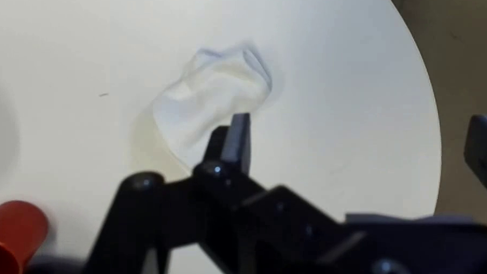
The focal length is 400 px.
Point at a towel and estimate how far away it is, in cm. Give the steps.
Pixel: (221, 89)
Edge pixels: (164, 139), (256, 53)
Apparent size = sqrt((256 - 164)^2 + (139 - 53)^2) = 126 px
Physical size ≈ 16.1 cm
Depth = focal length * physical size / apparent size = 400 * 16.1 / 126 = 51.1 cm
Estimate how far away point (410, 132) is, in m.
0.549
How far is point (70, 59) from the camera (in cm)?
49.6
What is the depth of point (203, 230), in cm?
11.4
